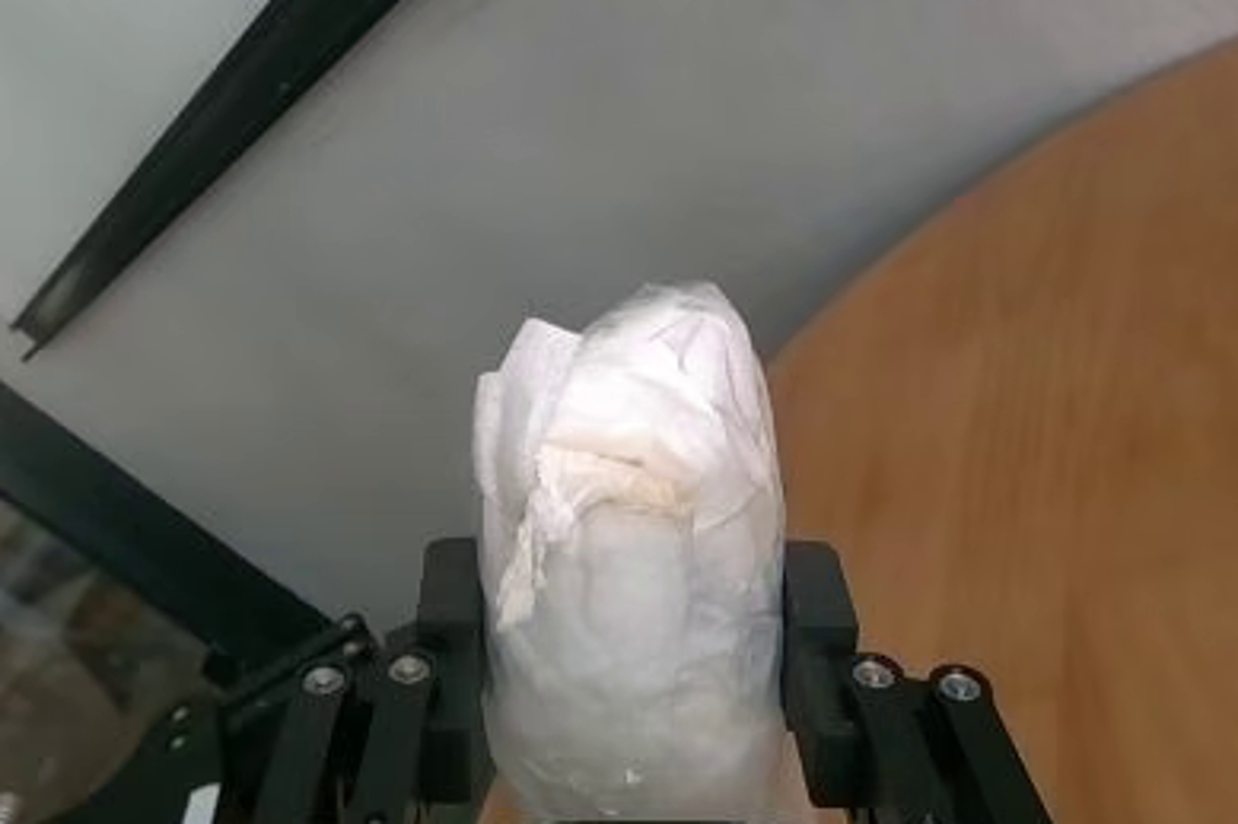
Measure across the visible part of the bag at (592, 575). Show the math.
Real size ≈ 3.6 cm
Opposite edges: (486, 587), (780, 554)
Size in pixels = √((780 − 486)² + (587 − 554)²) = 296 px
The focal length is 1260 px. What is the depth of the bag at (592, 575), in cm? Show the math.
Depth = focal length × real size / size in pixels = 1260 × 3.6 / 296 = 15.3 cm
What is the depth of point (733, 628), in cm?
14.9
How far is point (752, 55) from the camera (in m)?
0.641
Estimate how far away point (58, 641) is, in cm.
381.5
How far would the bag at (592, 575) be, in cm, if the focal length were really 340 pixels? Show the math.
Depth = focal length × real size / size in pixels = 340 × 3.6 / 296 = 4.1 cm
